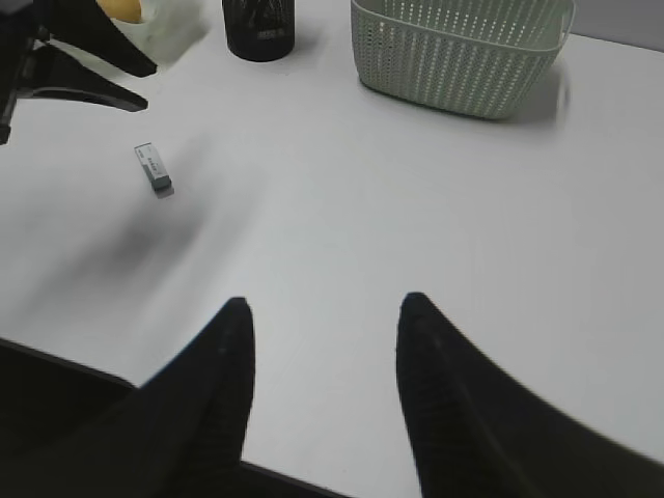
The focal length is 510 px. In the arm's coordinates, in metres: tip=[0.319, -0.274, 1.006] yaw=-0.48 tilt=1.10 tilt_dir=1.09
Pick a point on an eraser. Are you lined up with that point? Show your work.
Eraser: pixel (154, 169)
Spot straight below the gripper: below the picture
Gap right in the picture ≈ -0.141 m
Gap up in the picture ≈ 0.252 m
Picture right, in the arm's axes = (cos(yaw), sin(yaw)) = (cos(-0.48), sin(-0.48)) = (0.887, -0.462)
Picture up, in the arm's axes = (-sin(yaw), cos(yaw)) = (0.462, 0.887)
Move = gap right × picture right + gap up × picture up = -0.141 × (0.887, -0.462) + 0.252 × (0.462, 0.887) = (-0.009, 0.289) m
Target = tip + move = (0.319, -0.274) + (-0.009, 0.289) = (0.310, 0.015) m
Length of the move = √((-0.009)² + 0.289²) = 0.289 m
Lined up (within 0.02 m)? 0.289 ≥ 0.02, so no
